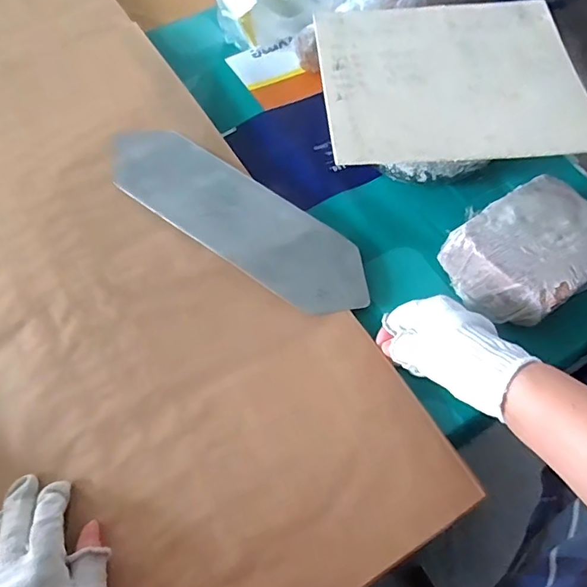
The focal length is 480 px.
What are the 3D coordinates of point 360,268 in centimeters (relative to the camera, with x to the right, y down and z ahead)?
(7.0, -2.6, 50.3)

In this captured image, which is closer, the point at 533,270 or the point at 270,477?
the point at 270,477

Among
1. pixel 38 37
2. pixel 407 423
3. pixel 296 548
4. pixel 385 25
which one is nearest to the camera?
pixel 296 548

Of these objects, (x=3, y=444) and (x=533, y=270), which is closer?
(x=3, y=444)

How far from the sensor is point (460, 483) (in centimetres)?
40.7

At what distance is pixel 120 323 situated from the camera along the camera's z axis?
18.05 inches

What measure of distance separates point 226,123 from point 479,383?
44.7 cm

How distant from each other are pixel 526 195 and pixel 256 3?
16.34 inches

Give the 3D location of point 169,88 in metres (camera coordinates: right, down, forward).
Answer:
(-0.155, -0.252, 0.599)

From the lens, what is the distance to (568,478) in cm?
34.5

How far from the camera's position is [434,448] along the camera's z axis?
1.370ft

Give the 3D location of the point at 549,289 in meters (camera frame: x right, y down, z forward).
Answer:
(0.234, -0.003, 0.443)

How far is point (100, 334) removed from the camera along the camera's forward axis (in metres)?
0.452

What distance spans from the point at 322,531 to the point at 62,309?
1.044 ft

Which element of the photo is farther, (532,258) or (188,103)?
(188,103)

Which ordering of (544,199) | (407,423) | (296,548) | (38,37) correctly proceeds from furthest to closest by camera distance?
(38,37) > (544,199) > (407,423) > (296,548)

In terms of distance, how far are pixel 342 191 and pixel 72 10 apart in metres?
0.496

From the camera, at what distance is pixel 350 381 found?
1.447ft

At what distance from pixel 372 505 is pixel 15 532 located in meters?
0.285

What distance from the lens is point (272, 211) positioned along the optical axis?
0.525m

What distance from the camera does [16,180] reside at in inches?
20.66

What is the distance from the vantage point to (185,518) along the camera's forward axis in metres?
0.382

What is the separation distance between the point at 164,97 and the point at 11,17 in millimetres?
321
